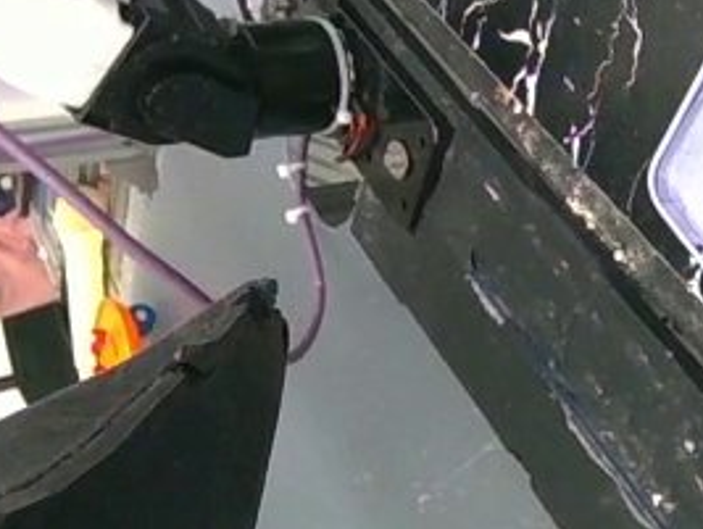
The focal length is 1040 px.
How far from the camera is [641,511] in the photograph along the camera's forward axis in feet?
1.372

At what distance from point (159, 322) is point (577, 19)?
641 millimetres

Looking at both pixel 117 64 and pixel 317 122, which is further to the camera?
pixel 317 122

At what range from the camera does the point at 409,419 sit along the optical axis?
22.83 inches

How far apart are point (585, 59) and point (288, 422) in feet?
1.350

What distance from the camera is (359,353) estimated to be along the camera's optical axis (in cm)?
62.2

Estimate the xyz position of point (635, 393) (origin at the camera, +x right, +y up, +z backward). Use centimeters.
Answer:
(11.5, -5.2, -41.3)

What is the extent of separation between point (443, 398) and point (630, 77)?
224mm

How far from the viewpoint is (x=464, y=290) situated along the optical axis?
50.7cm

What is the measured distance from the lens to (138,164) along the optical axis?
0.937 metres

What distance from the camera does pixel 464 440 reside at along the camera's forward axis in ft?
1.743

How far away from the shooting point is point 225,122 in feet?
1.695

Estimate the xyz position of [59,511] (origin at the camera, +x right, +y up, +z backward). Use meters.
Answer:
(-0.021, -0.018, -0.082)

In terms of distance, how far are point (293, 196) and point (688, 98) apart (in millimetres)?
355

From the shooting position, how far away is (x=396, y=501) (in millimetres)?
614

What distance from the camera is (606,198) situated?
1.356ft

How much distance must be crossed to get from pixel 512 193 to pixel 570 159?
1.77 inches

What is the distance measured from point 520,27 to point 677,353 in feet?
0.499

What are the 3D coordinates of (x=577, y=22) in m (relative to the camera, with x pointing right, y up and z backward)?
(0.090, 0.096, -0.398)
